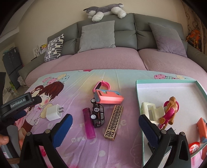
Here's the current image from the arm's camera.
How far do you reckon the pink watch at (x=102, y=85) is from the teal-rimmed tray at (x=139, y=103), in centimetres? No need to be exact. About 14 cm apart.
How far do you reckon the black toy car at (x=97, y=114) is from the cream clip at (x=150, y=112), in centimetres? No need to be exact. About 11 cm apart.
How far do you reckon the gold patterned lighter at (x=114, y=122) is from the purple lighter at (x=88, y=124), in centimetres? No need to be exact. About 6 cm apart.
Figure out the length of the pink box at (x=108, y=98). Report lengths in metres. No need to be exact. It's about 0.07 m long.
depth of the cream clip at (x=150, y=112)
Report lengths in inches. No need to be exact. 5 in, roughly.
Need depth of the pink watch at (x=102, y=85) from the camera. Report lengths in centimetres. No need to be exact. Its depth is about 27 cm.
